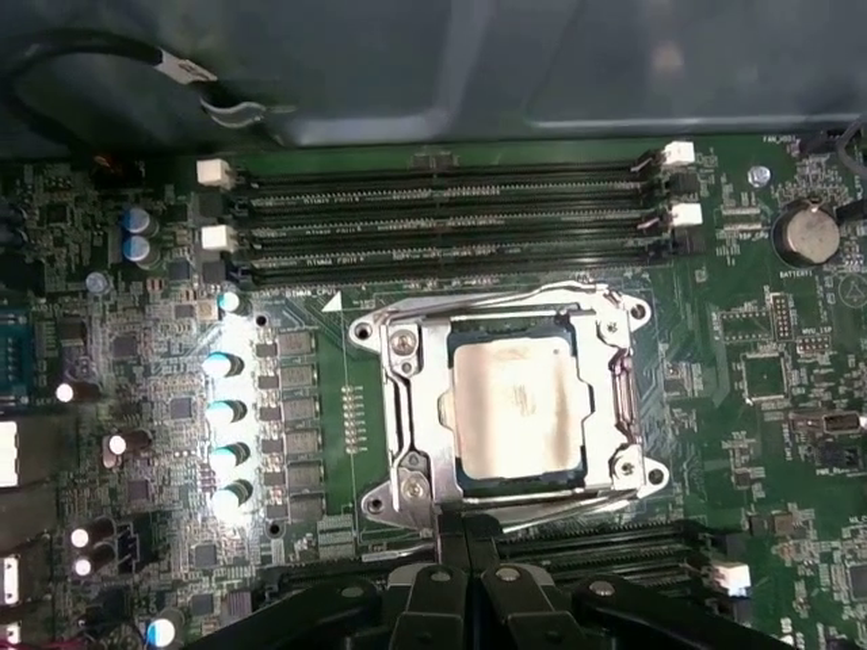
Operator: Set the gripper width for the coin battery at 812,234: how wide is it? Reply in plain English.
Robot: The coin battery at 812,234: about 23 millimeters.
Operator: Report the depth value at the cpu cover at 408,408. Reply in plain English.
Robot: Depth: 171 millimeters.
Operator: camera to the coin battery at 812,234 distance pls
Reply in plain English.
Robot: That's 188 millimeters.
